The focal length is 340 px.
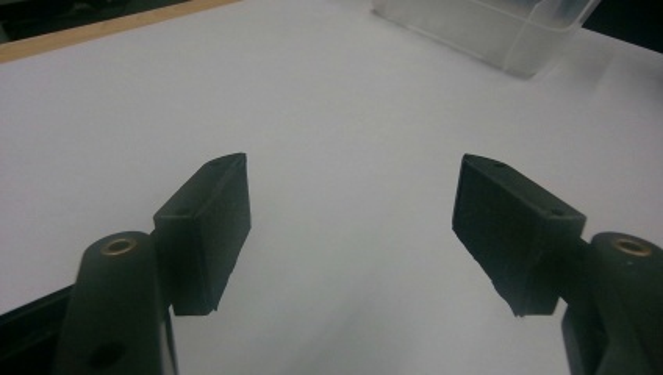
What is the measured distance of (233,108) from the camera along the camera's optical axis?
261 mm

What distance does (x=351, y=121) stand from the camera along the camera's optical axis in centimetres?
26.9

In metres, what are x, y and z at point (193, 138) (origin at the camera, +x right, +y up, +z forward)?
(-0.095, 0.034, 0.233)

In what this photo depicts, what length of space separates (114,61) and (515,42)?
374mm

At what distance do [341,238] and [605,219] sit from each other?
0.183m

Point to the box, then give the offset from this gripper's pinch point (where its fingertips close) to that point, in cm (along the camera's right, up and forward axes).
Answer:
[485, 27], offset (15.4, 16.1, 23.9)

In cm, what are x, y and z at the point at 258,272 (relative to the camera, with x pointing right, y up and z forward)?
(-3.7, -4.3, 17.1)

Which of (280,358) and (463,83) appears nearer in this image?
(280,358)

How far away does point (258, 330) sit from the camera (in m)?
0.152

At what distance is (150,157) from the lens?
0.216 meters

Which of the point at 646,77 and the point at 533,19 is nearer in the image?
the point at 533,19

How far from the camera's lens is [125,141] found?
0.223 m

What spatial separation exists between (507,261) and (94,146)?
0.241 m

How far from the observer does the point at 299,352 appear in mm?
148

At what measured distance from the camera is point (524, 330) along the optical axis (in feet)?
0.546

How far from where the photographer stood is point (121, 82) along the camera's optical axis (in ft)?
0.875

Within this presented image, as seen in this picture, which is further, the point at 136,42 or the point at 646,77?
the point at 646,77

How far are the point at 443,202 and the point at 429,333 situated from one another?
0.088 meters
